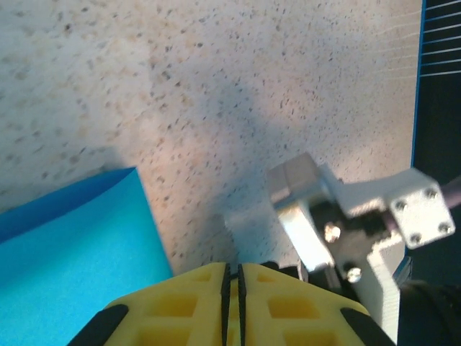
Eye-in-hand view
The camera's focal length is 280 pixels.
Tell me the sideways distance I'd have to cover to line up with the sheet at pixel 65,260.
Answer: 2.7 in to the left
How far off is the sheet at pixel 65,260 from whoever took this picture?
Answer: 4.4 in
